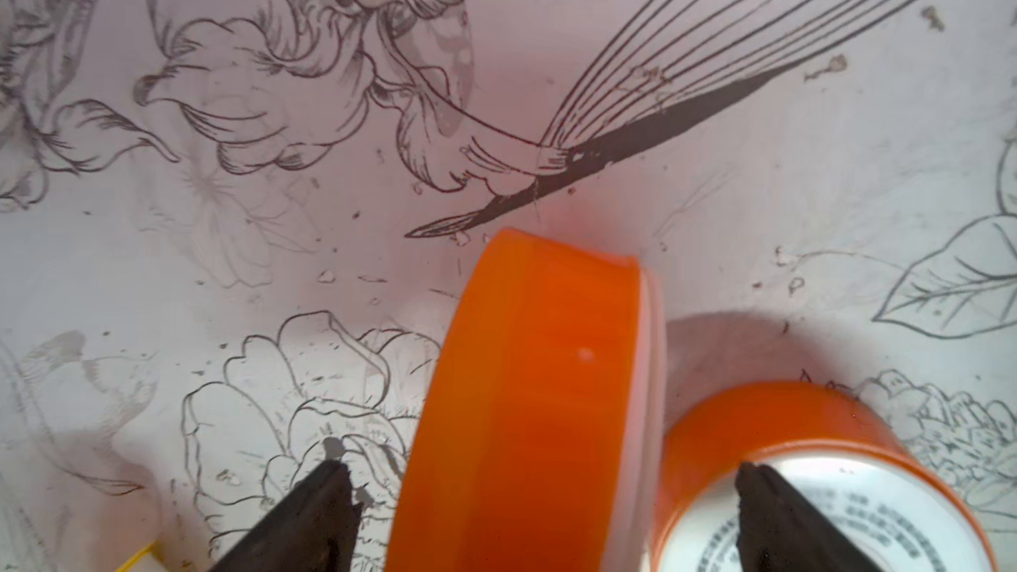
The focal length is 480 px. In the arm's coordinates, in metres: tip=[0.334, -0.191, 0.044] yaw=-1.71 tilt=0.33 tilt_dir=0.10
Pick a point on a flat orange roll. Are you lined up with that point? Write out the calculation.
Flat orange roll: at (904, 524)
Spot straight below the gripper: (560, 400)
Gap right in the image ≈ 0.068 m
Gap up in the image ≈ -0.005 m
Image right, in the arm's axes = (cos(yaw), sin(yaw)) = (cos(-1.71), sin(-1.71)) = (-0.139, -0.990)
Image up, in the arm's axes = (-sin(yaw), cos(yaw)) = (0.990, -0.139)
Move = gap right × image right + gap up × image up = 0.068 × (-0.139, -0.990) + (-0.005) × (0.990, -0.139) = (-0.014, -0.067) m
New position = tip + move = (0.334, -0.191) + (-0.014, -0.067) = (0.320, -0.258) m
Length of the move = √((-0.014)² + (-0.067)²) = 0.068 m
Lined up (within 0.02 m)? 0.068 ≥ 0.02, so no
